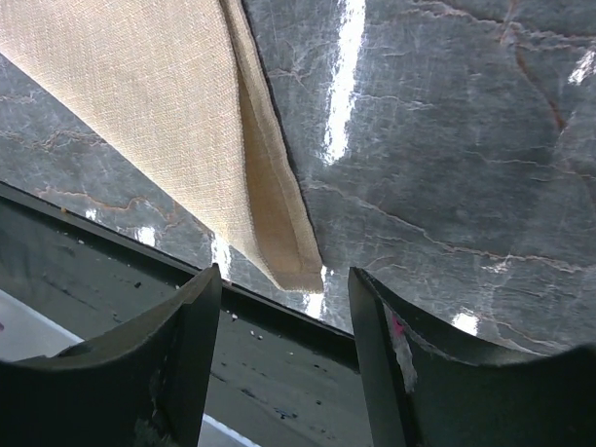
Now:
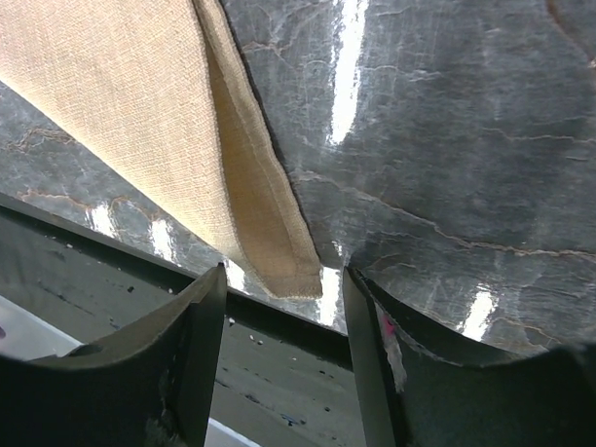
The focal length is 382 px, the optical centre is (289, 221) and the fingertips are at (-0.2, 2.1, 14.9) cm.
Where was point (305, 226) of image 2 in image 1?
[311, 229]
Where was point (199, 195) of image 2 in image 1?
[221, 196]
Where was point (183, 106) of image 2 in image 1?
[213, 119]
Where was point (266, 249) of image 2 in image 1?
[275, 248]
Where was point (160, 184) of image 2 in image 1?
[185, 185]
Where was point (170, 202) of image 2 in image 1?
[193, 201]
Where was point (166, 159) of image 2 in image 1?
[192, 163]
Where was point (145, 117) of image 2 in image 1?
[176, 126]
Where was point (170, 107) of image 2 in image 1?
[201, 119]
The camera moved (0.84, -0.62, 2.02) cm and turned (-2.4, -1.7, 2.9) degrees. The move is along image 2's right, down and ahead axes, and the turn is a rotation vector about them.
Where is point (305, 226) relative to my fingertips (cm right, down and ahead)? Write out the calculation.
Same point in image 1: (311, 229)
Lens distortion: small
With the camera's turn undone = (311, 229) rotated by (2.4, 1.7, -2.9) degrees = (322, 212)
Parallax in x = 322 − 305 = 17 px
Pixels from centre = 322 − 289 = 33 px
Depth = (focal length × move right − pixels from centre × move ahead) ÷ parallax = (382 × 0.84 − 33 × 2.02) ÷ 17 = (320.88 − 66.66) ÷ 17 = 254.22 ÷ 17 = 15.0 cm
Right of the camera = (x − centre x) × depth ÷ focal length = (305 − 289) × 15.0 ÷ 382 = 0.6 cm
Down from the camera = (y − centre y) × depth ÷ focal length = (226 − 221) × 15.0 ÷ 382 = 0.2 cm
From the fingertips = (right, down, depth) − fingertips = (0.6, 0.2, 15.0) − (-0.2, 2.1, 14.9) = (0.8, -1.9, 0.1) cm
If I closed now, would that point be between the fingertips? maybe
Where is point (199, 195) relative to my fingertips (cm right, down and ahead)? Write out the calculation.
Same point in image 1: (221, 196)
Lens distortion: small
With the camera's turn undone = (221, 196) rotated by (2.4, 1.7, -2.9) degrees = (231, 183)
Parallax in x = 231 − 199 = 32 px
Pixels from centre = 231 − 289 = -58 px
Depth = (focal length × move right − pixels from centre × move ahead) ÷ parallax = (382 × 0.84 − (-58) × 2.02) ÷ 32 = (320.88 − (-117.16)) ÷ 32 = 438.04 ÷ 32 = 13.7 cm
Right of the camera = (x − centre x) × depth ÷ focal length = (199 − 289) × 13.7 ÷ 382 = -3.2 cm
Down from the camera = (y − centre y) × depth ÷ focal length = (195 − 221) × 13.7 ÷ 382 = -0.9 cm
From the fingertips = (right, down, depth) − fingertips = (-3.2, -0.9, 13.7) − (-0.2, 2.1, 14.9) = (-3.0, -3.0, -1.2) cm
If I closed now, would that point be between the fingertips? no
